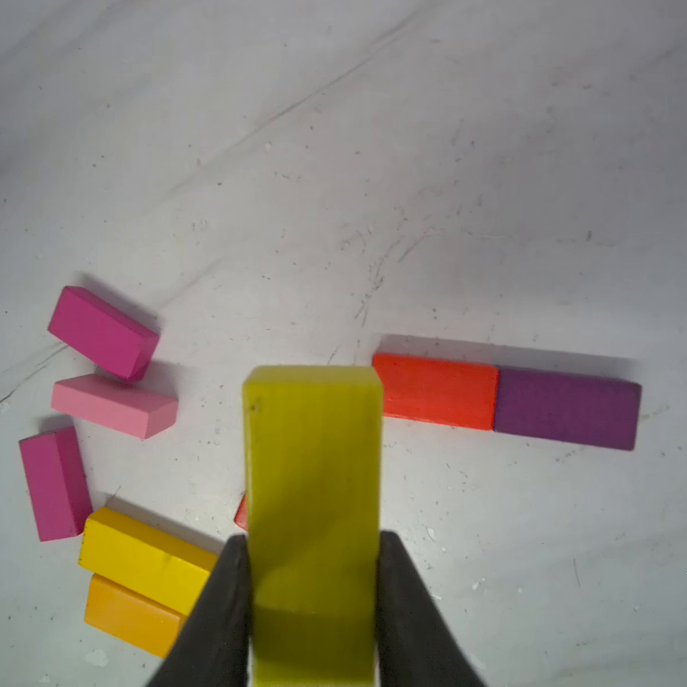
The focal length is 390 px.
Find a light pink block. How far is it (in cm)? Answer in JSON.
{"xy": [97, 399], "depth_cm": 20.8}
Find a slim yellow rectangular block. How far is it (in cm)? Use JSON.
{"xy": [123, 614], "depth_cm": 22.7}
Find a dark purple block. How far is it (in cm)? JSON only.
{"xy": [577, 409], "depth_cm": 17.7}
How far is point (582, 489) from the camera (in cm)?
19.1
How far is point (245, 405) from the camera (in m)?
0.079
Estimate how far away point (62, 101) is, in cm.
23.8
